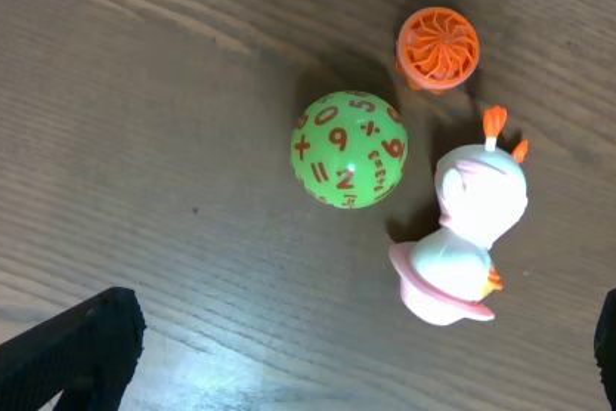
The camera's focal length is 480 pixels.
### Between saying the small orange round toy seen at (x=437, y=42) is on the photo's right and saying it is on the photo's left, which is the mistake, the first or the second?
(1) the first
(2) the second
(2)

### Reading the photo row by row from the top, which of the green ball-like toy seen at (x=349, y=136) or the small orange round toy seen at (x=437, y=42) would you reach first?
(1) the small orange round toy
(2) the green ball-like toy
(1)

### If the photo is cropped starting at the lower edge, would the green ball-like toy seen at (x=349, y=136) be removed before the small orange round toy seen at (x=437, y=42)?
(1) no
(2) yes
(2)

